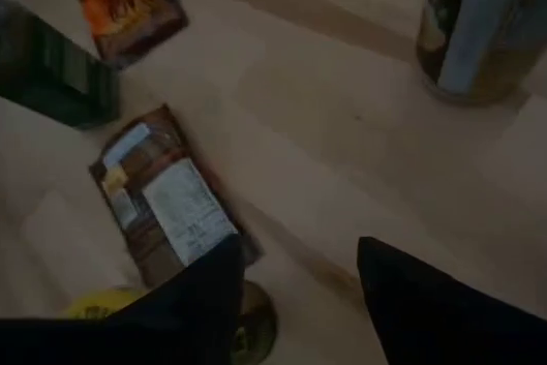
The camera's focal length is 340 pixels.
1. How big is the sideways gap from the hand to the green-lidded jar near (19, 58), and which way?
About 151 millimetres left.
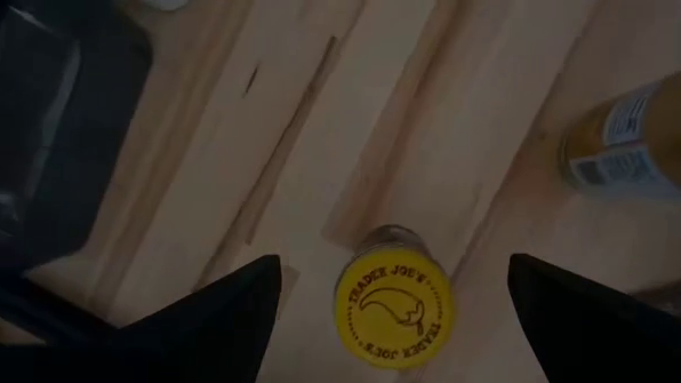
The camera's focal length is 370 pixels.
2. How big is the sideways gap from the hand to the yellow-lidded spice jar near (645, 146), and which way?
About 111 millimetres right.
